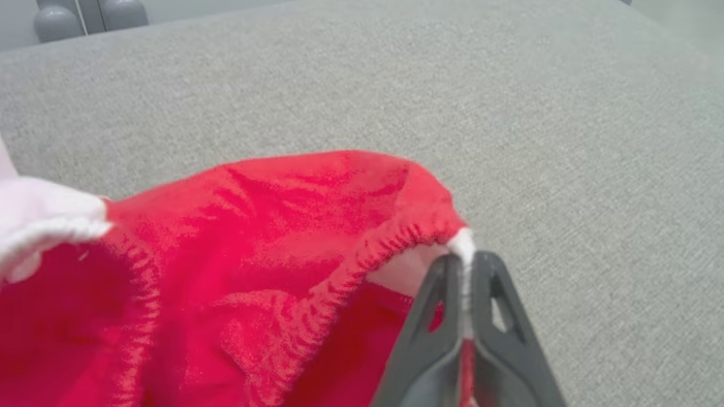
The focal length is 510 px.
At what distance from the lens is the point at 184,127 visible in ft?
0.901

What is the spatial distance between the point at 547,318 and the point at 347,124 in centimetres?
15.0

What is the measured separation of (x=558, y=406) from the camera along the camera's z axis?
0.067 m

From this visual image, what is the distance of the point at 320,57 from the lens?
339mm

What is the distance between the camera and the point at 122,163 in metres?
0.252

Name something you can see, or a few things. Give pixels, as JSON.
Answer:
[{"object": "garment", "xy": [153, 350]}]

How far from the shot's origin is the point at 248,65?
0.325 metres

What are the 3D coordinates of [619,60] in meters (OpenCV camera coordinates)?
(0.211, -0.120, 0.396)

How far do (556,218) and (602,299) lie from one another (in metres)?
0.051

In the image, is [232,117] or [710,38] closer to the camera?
[232,117]

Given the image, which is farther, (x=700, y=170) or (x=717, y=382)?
(x=700, y=170)

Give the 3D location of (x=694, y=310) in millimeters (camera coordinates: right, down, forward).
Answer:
(168, 54, 229)

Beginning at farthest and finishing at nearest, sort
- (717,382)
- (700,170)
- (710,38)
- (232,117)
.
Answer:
(710,38) → (700,170) → (232,117) → (717,382)

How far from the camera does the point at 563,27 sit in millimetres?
423

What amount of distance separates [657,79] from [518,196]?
22.0cm

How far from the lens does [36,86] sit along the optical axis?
0.295 metres

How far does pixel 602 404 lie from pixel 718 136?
0.260 meters

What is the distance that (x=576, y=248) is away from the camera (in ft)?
0.799
